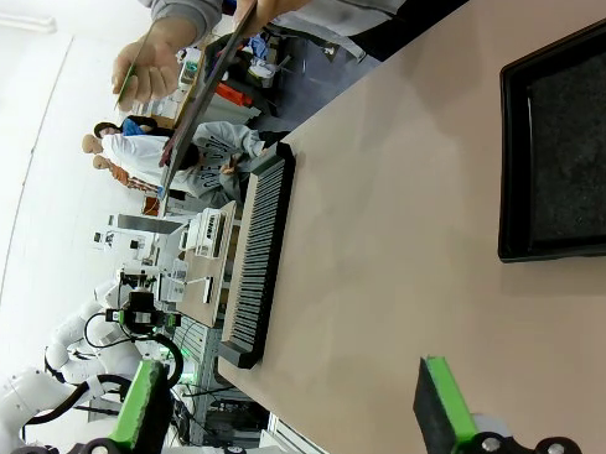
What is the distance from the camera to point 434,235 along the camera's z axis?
19.06 inches

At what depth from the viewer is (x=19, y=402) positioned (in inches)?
31.02

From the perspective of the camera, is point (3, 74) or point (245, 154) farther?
point (3, 74)

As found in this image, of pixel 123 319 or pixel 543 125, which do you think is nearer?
pixel 543 125

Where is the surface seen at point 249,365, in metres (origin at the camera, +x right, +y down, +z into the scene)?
(-0.105, 0.277, 0.854)

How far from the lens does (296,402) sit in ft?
2.270

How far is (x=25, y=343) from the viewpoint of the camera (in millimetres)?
4426

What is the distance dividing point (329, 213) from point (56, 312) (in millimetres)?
5011

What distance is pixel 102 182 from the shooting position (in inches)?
201.12

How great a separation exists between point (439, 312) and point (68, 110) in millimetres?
5733

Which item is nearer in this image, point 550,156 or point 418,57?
point 550,156

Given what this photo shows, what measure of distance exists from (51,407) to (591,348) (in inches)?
40.59

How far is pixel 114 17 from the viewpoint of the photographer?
485.7 centimetres

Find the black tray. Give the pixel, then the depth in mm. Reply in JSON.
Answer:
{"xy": [568, 142], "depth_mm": 324}

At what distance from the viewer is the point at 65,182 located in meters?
4.887

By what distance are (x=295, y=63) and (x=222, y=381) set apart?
3183 millimetres

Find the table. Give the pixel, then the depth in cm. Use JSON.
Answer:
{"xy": [400, 249], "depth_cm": 53.5}

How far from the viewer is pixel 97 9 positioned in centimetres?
467.1

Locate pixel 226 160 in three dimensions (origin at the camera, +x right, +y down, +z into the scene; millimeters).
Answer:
(-486, -428, 2785)
